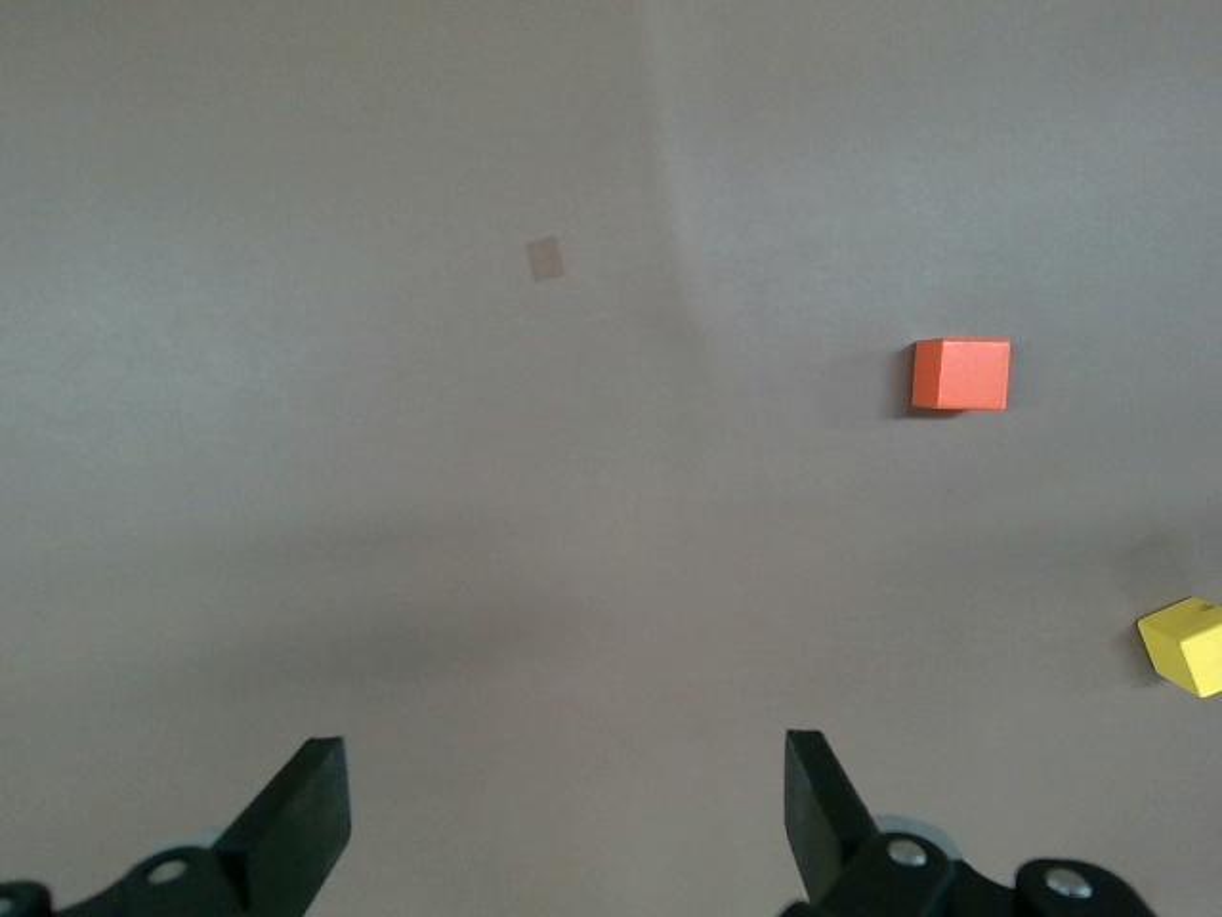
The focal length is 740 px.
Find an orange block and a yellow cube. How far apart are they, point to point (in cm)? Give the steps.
Orange block: at (961, 373), depth ≈ 51.2 cm
Yellow cube: at (1180, 635), depth ≈ 54.8 cm
Gap in the image plane ≈ 26.4 cm
Depth gap = 54.8 − 51.2 = 3.6 cm
Distance = √(gap in the image plane² + depth gap²) = √(26.4² + 3.6²) = 26.6 cm
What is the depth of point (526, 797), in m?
0.603
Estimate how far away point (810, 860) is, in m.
0.127
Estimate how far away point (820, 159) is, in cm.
53.7
